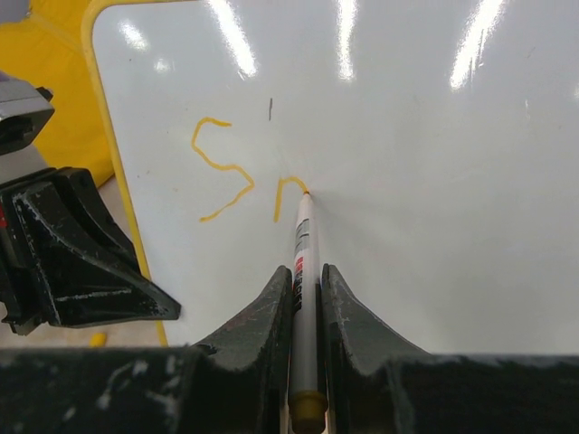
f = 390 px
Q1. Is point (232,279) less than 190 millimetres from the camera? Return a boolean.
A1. false

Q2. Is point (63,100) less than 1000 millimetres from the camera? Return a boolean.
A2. true

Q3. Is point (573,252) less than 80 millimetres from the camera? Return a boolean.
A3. false

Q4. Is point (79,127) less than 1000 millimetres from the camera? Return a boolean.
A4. true

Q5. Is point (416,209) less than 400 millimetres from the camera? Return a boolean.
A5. true

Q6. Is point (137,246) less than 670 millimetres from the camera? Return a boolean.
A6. true

